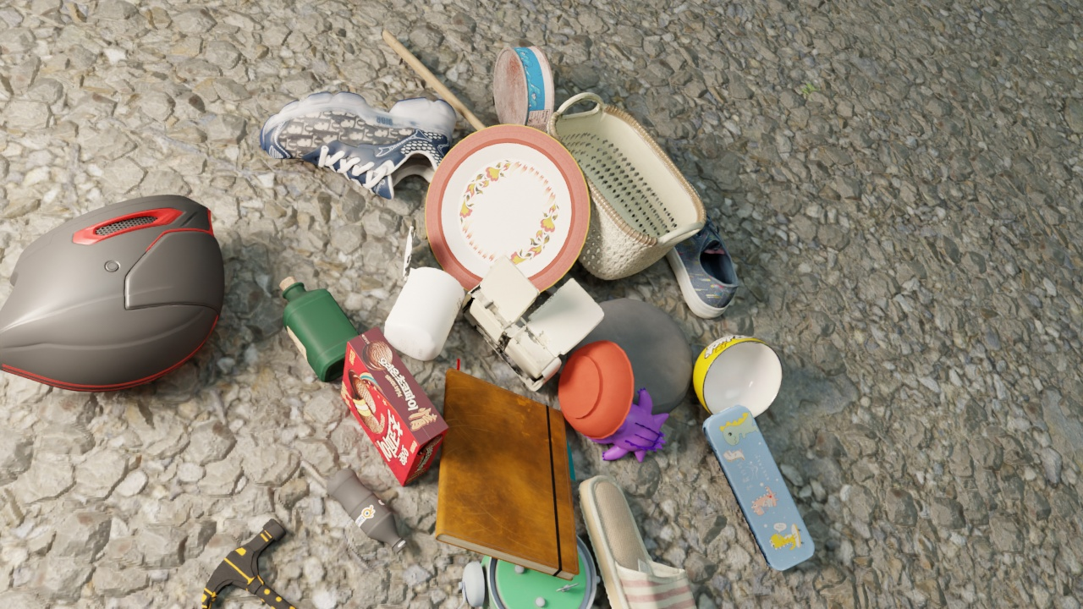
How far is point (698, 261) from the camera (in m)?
1.098
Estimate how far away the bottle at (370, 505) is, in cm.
85.5
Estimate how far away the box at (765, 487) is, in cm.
97.0
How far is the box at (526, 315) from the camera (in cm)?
94.4
